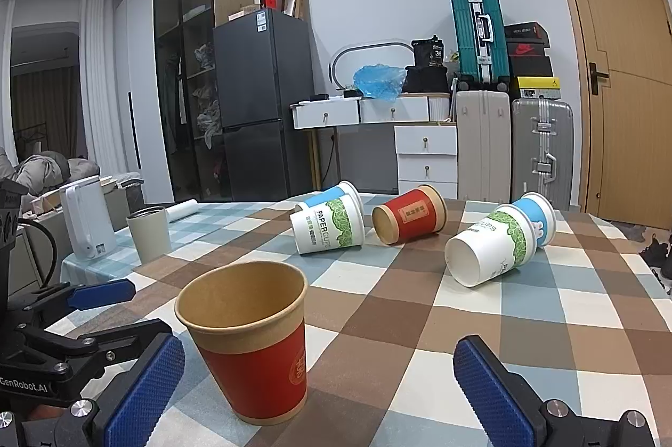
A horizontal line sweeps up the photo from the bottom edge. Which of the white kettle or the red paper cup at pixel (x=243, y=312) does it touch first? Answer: The red paper cup
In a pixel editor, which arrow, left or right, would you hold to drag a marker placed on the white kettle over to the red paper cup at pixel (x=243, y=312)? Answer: Right
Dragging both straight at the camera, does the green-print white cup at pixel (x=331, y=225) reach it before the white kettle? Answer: Yes
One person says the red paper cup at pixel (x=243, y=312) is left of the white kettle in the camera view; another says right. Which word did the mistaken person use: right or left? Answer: Left
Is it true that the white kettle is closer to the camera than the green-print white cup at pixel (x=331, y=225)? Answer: No
